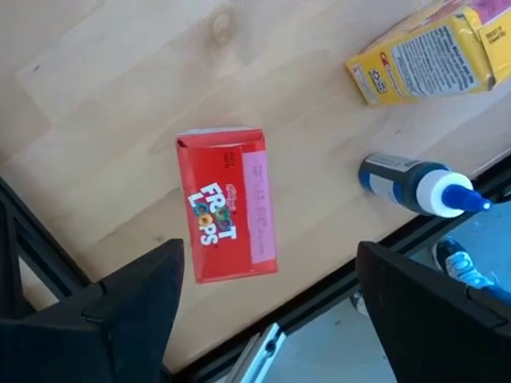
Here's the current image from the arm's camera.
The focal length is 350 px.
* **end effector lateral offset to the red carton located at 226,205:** Left by 0.016m.
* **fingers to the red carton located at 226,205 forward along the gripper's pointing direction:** 0.053m.
